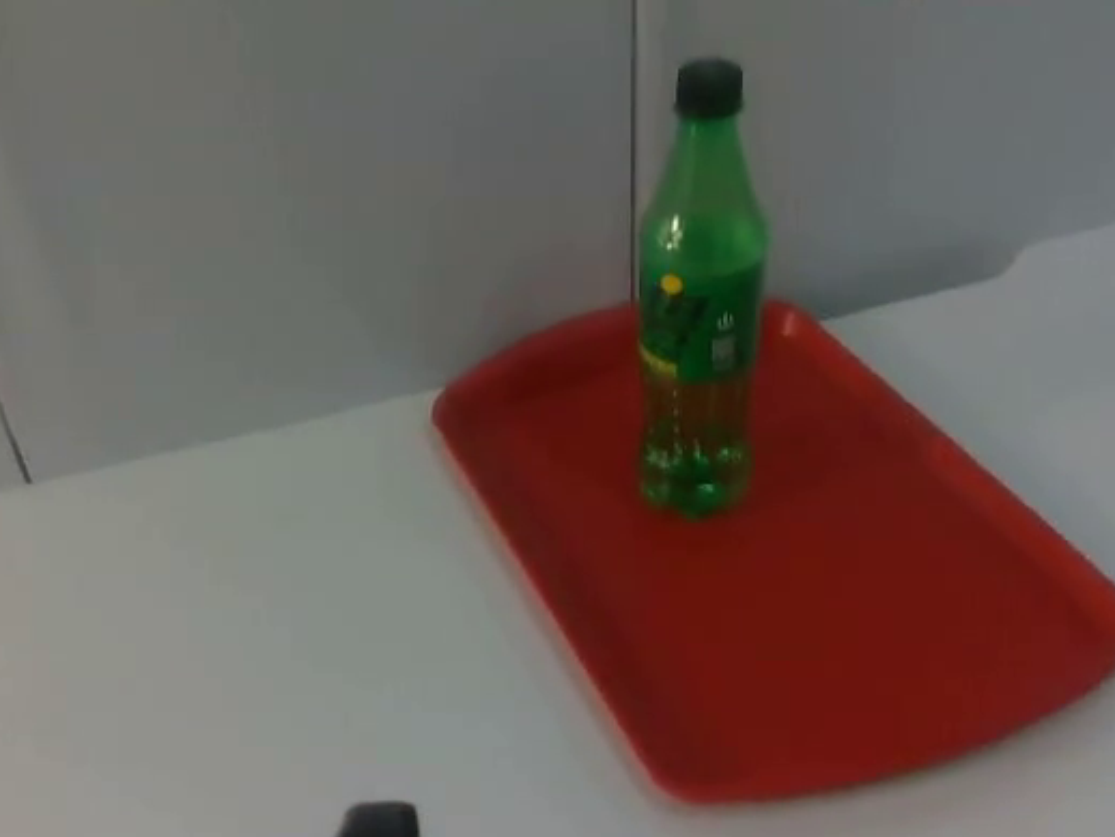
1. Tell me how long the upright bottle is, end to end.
~23.9 cm
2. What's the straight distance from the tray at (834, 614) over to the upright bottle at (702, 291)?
~17.6 cm
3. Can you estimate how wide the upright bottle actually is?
~5.9 cm
